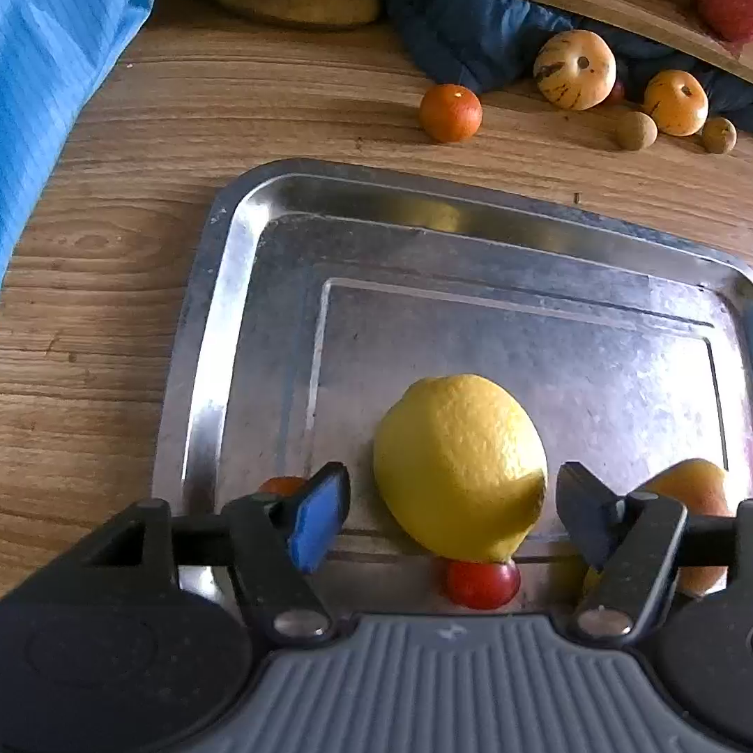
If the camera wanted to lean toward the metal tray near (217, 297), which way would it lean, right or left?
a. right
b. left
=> b
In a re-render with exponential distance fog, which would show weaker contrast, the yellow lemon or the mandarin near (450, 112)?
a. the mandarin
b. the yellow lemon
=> a
